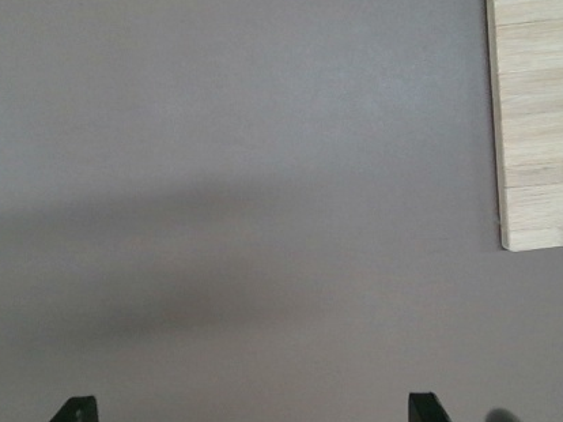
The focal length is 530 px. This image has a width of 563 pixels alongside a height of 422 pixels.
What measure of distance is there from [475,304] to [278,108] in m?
0.24

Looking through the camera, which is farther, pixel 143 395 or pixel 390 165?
pixel 143 395

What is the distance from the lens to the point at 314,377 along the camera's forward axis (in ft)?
1.54

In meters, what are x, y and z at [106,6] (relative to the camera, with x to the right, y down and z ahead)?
(-0.141, -0.165, 0.424)

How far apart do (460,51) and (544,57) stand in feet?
0.21

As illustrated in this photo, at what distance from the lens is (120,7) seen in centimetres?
42.4

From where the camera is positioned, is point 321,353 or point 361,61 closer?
point 361,61

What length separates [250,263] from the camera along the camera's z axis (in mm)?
454

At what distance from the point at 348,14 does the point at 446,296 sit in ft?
0.83

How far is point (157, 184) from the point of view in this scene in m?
0.45

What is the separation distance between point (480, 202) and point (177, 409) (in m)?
0.32

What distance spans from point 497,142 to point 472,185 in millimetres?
41

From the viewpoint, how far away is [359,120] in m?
0.44

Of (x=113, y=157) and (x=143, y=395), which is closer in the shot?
(x=113, y=157)

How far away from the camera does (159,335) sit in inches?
18.27

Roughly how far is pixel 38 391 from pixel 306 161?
0.32 metres

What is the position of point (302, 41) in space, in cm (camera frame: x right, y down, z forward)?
(1.7, -13.8, 42.7)

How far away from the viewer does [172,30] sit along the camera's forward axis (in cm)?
42.6

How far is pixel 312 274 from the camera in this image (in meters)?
0.46

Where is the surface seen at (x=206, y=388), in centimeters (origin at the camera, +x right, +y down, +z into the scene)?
(-6.7, 15.9, 47.1)

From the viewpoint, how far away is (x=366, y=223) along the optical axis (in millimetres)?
449
